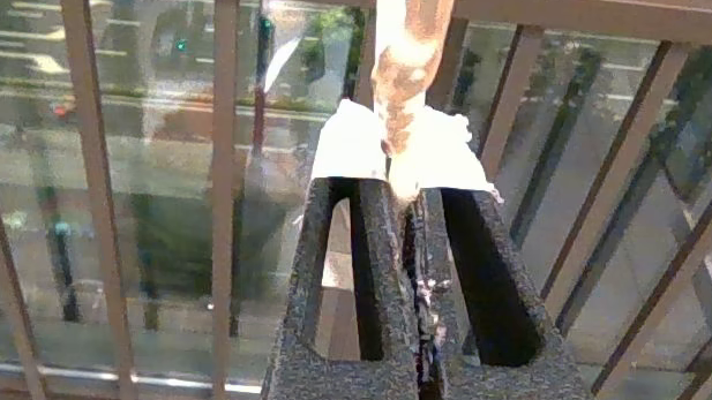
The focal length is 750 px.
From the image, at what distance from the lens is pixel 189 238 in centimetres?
83.0

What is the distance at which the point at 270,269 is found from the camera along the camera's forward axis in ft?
2.84

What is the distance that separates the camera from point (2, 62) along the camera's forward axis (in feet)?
2.21

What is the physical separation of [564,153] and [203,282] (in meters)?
0.44

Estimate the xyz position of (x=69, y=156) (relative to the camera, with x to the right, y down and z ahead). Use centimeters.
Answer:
(-29.7, -4.5, 75.4)

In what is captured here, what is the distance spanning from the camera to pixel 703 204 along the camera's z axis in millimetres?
738

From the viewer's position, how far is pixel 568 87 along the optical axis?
0.63m

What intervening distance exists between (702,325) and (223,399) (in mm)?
597

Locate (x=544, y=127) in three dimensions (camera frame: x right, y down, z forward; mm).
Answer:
(164, -65, 670)

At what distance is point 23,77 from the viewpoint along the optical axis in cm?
68.5

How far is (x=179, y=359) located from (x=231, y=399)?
90 mm

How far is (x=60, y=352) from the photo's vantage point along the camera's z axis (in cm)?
102.1

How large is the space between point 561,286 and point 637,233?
0.10 metres

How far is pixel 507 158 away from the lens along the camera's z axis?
701mm

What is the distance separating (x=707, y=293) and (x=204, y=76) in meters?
0.59

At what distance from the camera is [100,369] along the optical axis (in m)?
1.05

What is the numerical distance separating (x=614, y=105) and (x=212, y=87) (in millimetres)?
350

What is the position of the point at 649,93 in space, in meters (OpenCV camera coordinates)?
(0.237, -0.087, 0.618)
